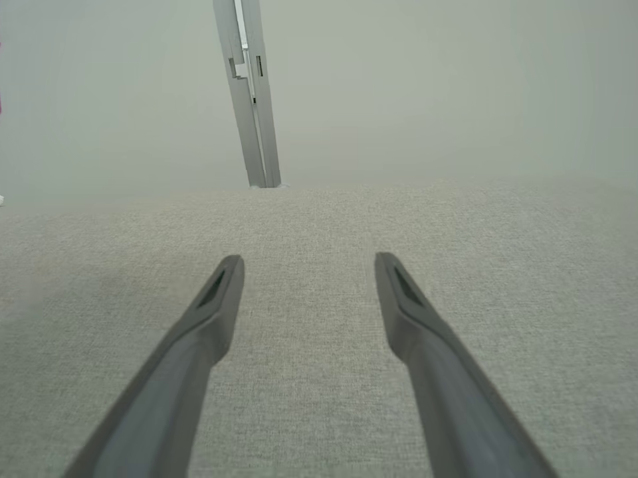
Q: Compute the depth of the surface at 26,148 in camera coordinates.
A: 71.5 cm
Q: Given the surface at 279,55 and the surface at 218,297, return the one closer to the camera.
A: The surface at 218,297
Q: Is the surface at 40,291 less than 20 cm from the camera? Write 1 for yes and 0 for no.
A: 0
